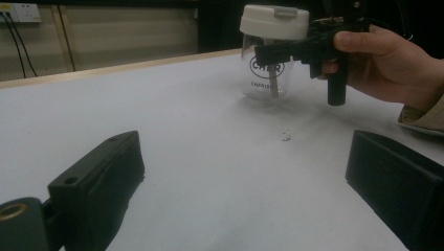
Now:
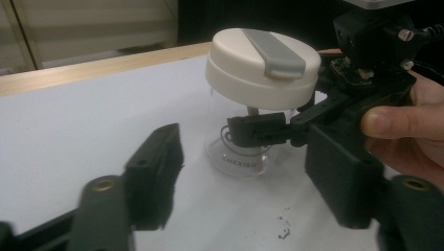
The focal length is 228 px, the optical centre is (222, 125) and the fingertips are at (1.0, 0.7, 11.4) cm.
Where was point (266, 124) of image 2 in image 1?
[277, 46]
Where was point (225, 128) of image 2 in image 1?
[253, 59]
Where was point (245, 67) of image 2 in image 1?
[263, 13]
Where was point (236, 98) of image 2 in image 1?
[258, 33]
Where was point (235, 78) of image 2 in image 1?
[257, 21]
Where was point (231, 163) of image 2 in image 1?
[257, 86]
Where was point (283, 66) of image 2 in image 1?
[284, 10]
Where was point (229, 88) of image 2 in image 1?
[254, 28]
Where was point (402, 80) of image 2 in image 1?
[361, 22]
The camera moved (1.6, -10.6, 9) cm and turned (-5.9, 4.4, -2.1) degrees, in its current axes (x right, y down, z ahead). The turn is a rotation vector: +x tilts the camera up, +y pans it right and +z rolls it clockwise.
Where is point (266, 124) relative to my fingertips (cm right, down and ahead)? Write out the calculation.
In image 1: (277, 46)
Lens distortion: small
Without the rotation = (277, 46) rotated by (5.9, -4.4, 2.1) degrees = (264, 22)
Shift in y = 22 - 124 = -102 px
Pixels from centre = 22 - 125 = -103 px
Depth = (focal length * move down - pixels from centre * move ahead) / shift = (228 * (-10.6) - (-103) * 9) / (-102) = (-2416.8 - (-927)) / (-102) = -1489.8 / (-102) = 14.6 cm
Right of the camera = (x - centre x) * depth / focal length = (266 - 222) * 14.6 / 228 = 2.8 cm
Down from the camera = (y - centre y) * depth / focal length = (124 - 125) * 14.6 / 228 = -0.1 cm
From the fingertips = (right, down, depth) - fingertips = (2.8, -0.1, 14.6) - (1.0, 0.7, 11.4) = (1.8, -0.8, 3.2) cm
Would closing now pinch that exact spot? no
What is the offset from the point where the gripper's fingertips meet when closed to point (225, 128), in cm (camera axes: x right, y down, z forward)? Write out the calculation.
In image 1: (253, 59)
Lens distortion: small
Without the rotation = (253, 59) rotated by (5.9, -4.4, 2.1) degrees = (239, 34)
Shift in y = 34 - 128 = -94 px
Pixels from centre = 34 - 125 = -91 px
Depth = (focal length * move down - pixels from centre * move ahead) / shift = (228 * (-10.6) - (-91) * 9) / (-94) = (-2416.8 - (-819)) / (-94) = -1597.8 / (-94) = 17.0 cm
Right of the camera = (x - centre x) * depth / focal length = (225 - 222) * 17.0 / 228 = 0.2 cm
Down from the camera = (y - centre y) * depth / focal length = (128 - 125) * 17.0 / 228 = 0.2 cm
From the fingertips = (right, down, depth) - fingertips = (0.2, 0.2, 17.0) - (1.0, 0.7, 11.4) = (-0.8, -0.5, 5.6) cm
Would closing now pinch that exact spot? no
